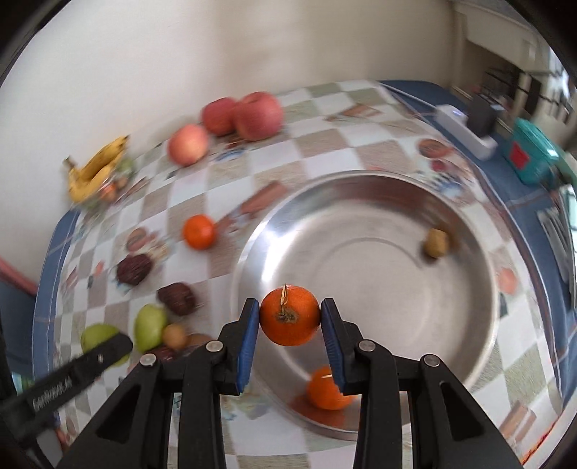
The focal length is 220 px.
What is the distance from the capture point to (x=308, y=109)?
1.110 ft

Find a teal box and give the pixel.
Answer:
(532, 152)

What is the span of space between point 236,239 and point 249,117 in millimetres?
182

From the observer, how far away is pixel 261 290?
0.194 meters

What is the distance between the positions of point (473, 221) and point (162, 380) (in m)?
0.294

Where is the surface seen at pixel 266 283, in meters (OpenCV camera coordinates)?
(-0.019, 0.032, 0.199)

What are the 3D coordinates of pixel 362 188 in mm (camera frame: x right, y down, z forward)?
(76, -59, 208)

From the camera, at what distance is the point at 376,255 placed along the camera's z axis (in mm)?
196

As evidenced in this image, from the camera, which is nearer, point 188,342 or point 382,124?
point 188,342

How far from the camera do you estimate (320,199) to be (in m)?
0.213

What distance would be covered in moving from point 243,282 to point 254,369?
0.073 m

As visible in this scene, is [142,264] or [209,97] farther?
[209,97]

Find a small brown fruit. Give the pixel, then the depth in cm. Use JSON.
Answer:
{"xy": [435, 243], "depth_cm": 16.7}

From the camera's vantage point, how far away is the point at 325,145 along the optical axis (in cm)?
26.6

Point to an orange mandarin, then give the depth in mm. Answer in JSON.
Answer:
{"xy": [289, 315], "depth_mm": 114}

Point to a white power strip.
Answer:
[465,131]

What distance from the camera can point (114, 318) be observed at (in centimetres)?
22.5

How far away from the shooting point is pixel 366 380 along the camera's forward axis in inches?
2.53

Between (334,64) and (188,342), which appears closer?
(188,342)

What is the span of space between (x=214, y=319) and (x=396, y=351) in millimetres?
169

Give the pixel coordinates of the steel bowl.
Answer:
(468, 364)

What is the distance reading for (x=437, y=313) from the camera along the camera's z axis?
0.513ft
